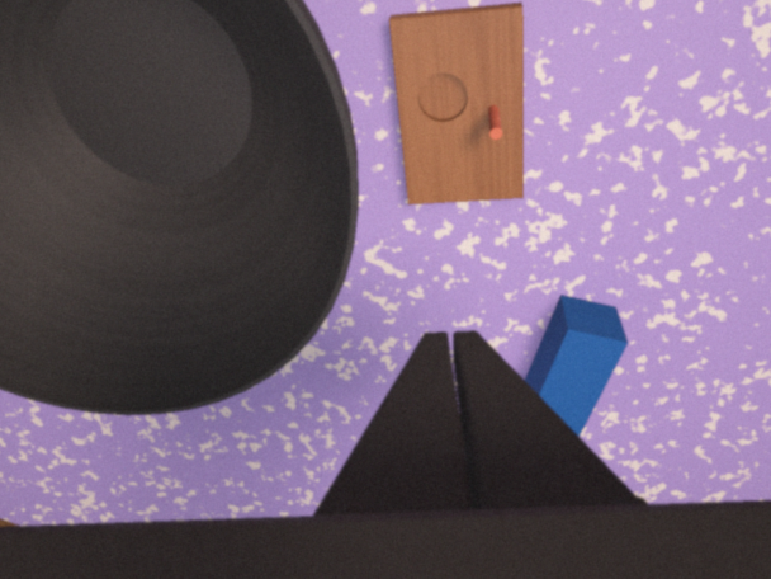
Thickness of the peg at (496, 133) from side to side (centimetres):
0.5 cm
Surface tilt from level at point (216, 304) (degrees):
57°
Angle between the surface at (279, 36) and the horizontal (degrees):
51°
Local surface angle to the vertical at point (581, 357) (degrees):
90°
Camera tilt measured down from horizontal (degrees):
56°
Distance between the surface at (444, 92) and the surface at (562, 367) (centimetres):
15.8 cm
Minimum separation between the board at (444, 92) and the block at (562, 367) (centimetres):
6.9 cm
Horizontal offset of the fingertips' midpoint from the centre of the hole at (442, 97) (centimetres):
0.9 cm
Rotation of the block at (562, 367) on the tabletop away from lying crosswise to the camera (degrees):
79°
